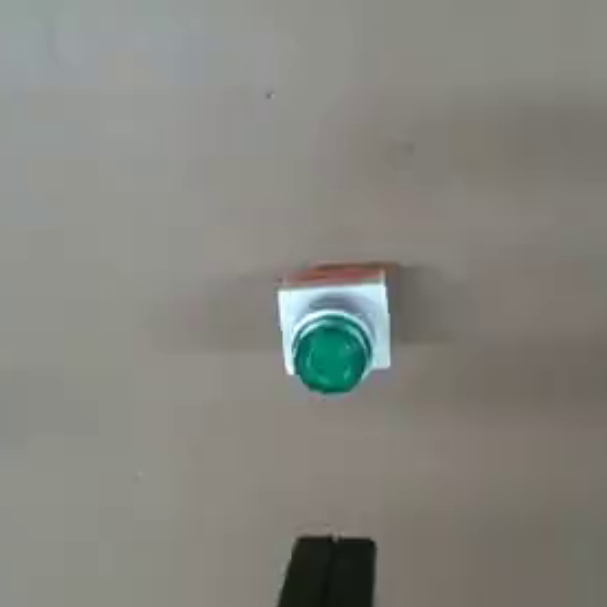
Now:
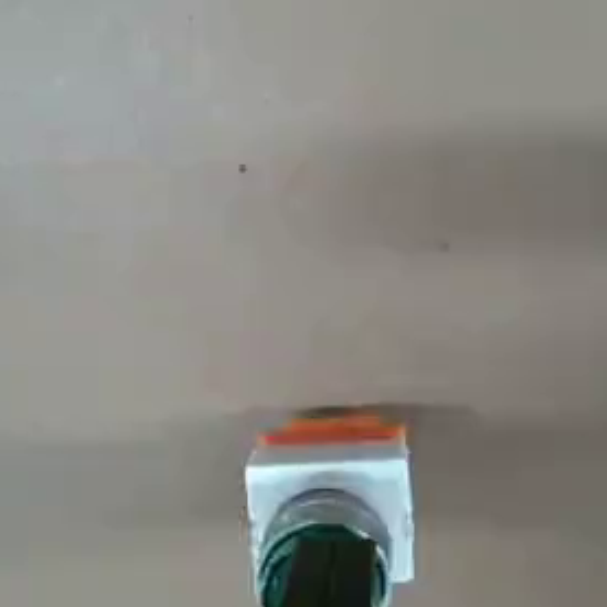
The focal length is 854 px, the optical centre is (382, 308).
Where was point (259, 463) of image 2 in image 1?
[285, 287]
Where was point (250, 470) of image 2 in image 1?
[280, 290]
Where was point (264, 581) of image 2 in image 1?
[294, 354]
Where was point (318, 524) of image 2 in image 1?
[328, 322]
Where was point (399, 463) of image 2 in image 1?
[380, 288]
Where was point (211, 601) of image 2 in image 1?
[251, 409]
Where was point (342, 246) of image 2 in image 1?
[340, 151]
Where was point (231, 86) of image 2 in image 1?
[260, 38]
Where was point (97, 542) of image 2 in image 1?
[169, 368]
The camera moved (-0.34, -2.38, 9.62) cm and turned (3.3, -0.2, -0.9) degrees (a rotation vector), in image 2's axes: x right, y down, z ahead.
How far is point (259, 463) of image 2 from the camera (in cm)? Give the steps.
In image 1: (285, 287)
Lens distortion: small
Corrected for the turn = (285, 287) rotated by (-3.3, 0.2, 0.9) degrees = (288, 335)
Shift in y = 335 − 463 = -128 px
Pixels from centre = 335 − 308 = 27 px
Depth = (focal length × move down − pixels from centre × move ahead) ÷ shift = (854 × (-2.38) − 27 × 9.62) ÷ (-128) = (-2032.52 − 259.74) ÷ (-128) = -2292.26 ÷ (-128) = 17.9 cm
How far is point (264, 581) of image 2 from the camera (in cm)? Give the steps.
In image 1: (294, 354)
Lens distortion: small
Corrected for the turn = (294, 354) rotated by (-3.3, 0.2, 0.9) degrees = (296, 402)
Shift in y = 402 − 581 = -179 px
Pixels from centre = 402 − 308 = 94 px
Depth = (focal length × move down − pixels from centre × move ahead) ÷ shift = (854 × (-2.38) − 94 × 9.62) ÷ (-179) = (-2032.52 − 904.28) ÷ (-179) = -2936.8 ÷ (-179) = 16.4 cm
